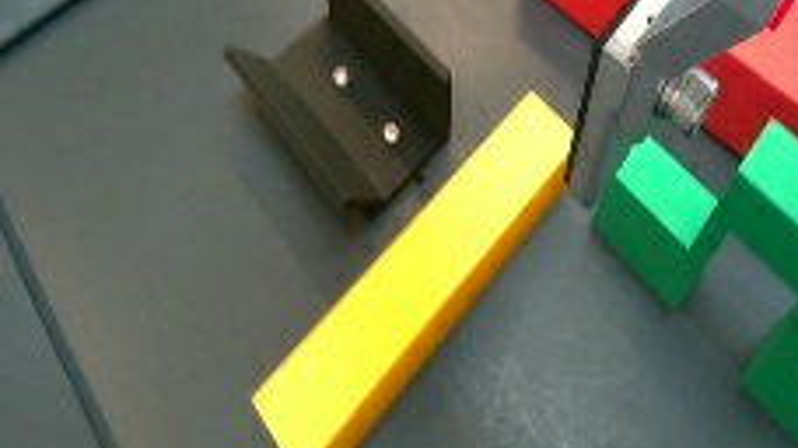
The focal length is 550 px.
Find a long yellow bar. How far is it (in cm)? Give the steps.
Pixel: (337, 383)
Edges: (379, 258), (457, 321)
Span in pixels = sqrt((457 - 379)^2 + (321 - 258)^2) = 100 px
Real span: about 5.1 cm
Depth = focal length * real span / span in pixels = 550 * 5.1 / 100 = 28.1 cm
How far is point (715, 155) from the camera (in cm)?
35.3
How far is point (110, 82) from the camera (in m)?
0.38
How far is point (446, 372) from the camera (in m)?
0.30
